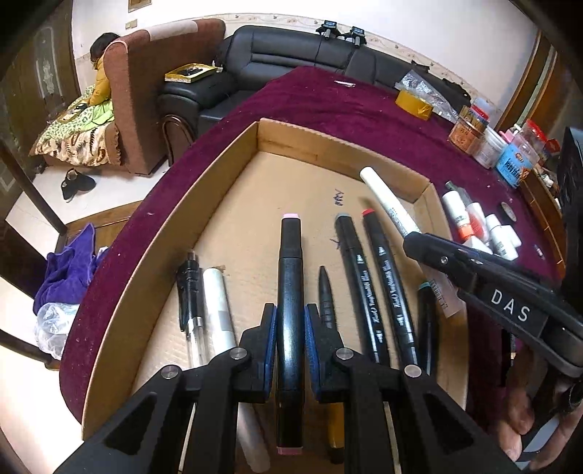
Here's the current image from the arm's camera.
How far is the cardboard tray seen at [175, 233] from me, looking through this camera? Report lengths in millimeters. 130 millimeters
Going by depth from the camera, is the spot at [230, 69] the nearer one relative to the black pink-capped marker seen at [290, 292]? no
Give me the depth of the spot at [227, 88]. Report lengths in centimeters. 104.5 centimeters
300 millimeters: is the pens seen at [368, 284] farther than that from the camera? no
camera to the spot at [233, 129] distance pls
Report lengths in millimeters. 244 millimeters
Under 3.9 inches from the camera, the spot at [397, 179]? no
